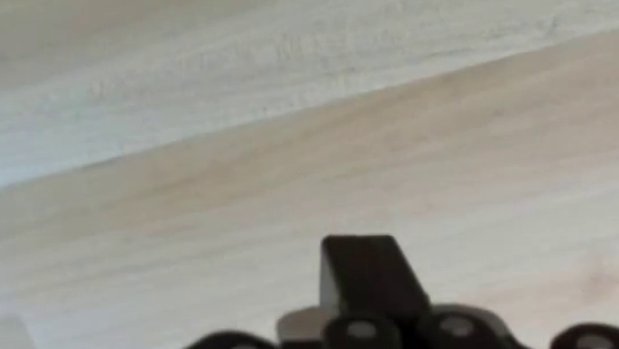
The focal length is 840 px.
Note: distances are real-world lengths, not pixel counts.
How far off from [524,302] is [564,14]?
0.428 feet

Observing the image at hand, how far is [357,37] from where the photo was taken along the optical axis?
0.319 metres

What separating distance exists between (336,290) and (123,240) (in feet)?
0.686

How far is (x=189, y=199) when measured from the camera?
33.8 centimetres

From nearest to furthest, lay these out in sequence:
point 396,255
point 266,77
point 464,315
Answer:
point 464,315, point 396,255, point 266,77

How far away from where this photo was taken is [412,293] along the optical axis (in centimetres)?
14.4

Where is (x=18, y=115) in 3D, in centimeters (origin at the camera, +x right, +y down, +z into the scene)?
(-10.9, -2.2, 30.8)

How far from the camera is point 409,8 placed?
31.8cm

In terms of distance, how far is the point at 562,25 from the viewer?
0.331m

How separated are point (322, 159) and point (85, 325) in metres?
0.126

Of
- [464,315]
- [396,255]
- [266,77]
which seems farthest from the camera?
[266,77]

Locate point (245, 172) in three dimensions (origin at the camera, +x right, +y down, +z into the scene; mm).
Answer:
(-26, -1, 335)

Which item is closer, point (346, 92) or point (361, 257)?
point (361, 257)

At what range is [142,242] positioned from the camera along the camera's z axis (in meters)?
0.343

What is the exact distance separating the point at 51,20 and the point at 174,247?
106 millimetres

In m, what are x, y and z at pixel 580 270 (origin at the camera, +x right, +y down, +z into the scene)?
(0.117, 0.042, 0.384)

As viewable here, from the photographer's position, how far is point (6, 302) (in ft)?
1.129

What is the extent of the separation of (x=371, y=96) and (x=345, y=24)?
0.100ft

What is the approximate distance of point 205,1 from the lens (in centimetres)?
30.1

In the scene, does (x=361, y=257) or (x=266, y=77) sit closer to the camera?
(x=361, y=257)

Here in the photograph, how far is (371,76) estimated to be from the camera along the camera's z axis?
12.86 inches

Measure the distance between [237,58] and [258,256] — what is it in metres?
0.089
